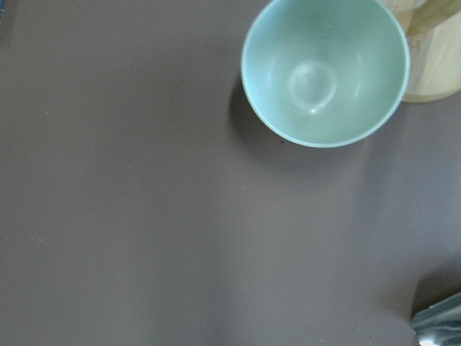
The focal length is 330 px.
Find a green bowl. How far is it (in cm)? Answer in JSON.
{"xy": [324, 71], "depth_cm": 31.5}
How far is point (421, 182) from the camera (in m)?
0.327
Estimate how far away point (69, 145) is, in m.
0.331
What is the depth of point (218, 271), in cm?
33.2
